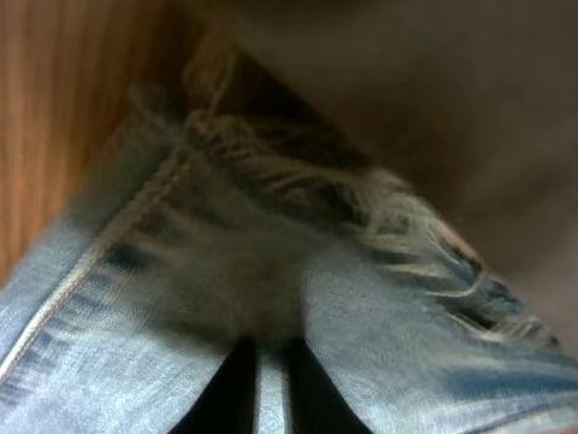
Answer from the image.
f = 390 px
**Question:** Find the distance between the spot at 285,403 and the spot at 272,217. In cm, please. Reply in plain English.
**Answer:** That's roughly 6.2 centimetres.

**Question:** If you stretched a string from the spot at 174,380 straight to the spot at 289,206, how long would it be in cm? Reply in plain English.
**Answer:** 6.5 centimetres

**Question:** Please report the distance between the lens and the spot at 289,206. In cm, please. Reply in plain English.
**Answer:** Estimated at 6.3 centimetres.

